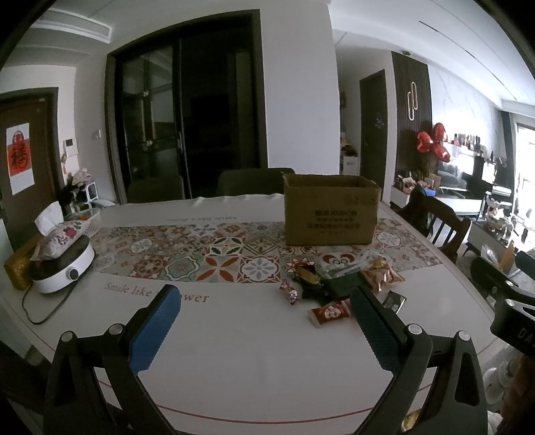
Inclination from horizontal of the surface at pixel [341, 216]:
88°
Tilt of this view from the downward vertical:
67°
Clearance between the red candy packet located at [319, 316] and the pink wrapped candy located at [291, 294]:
3.4 cm
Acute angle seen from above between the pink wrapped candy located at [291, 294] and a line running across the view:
70°
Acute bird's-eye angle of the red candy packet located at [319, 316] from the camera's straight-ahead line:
84°
